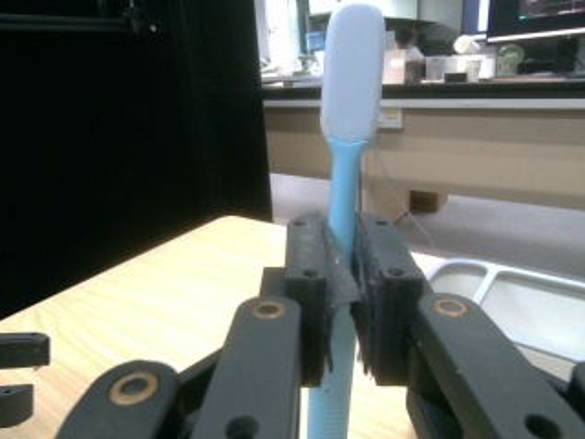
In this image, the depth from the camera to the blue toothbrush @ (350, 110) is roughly 0.1 m.
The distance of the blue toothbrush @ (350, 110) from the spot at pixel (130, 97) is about 1.5 m.
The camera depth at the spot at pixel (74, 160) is 1.3 m.
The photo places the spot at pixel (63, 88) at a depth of 1.2 m.
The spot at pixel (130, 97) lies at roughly 1.4 m from the camera.
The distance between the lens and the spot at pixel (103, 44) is 1.3 m.
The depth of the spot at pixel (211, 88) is 1.5 m.
